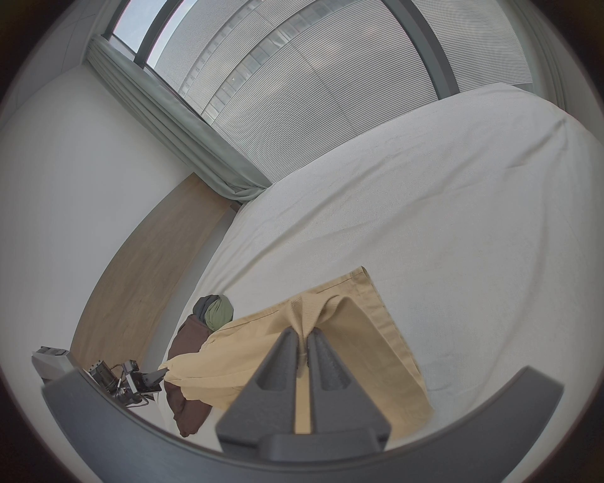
Estimate the distance between the camera and the surface at (x=156, y=243). (in cm) Format: JSON
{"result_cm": 74.7}

Estimate the distance between the camera and the surface at (x=338, y=279). (in cm) Format: JSON
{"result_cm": 29.3}

Estimate the distance between the camera and the surface at (x=340, y=273). (in cm) Format: JSON
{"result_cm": 30.1}

Estimate the distance between the camera and the surface at (x=247, y=304). (in cm) Format: JSON
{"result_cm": 42.4}

Estimate the distance between the camera and the surface at (x=319, y=175). (in cm) Format: JSON
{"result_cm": 68.6}

